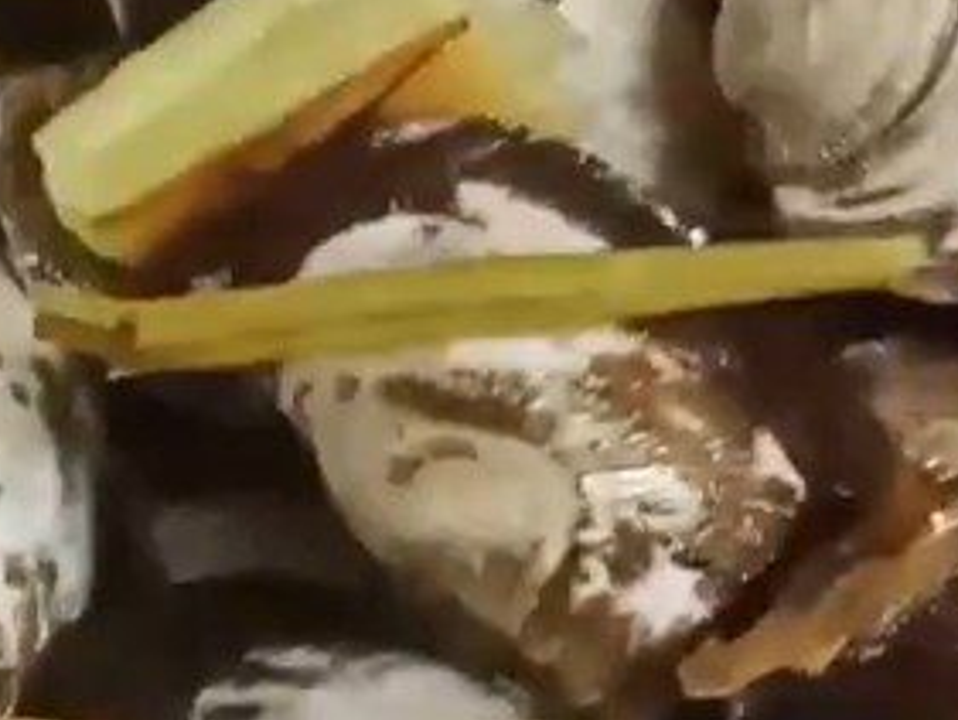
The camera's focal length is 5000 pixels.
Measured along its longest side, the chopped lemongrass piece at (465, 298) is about 7.1 centimetres.
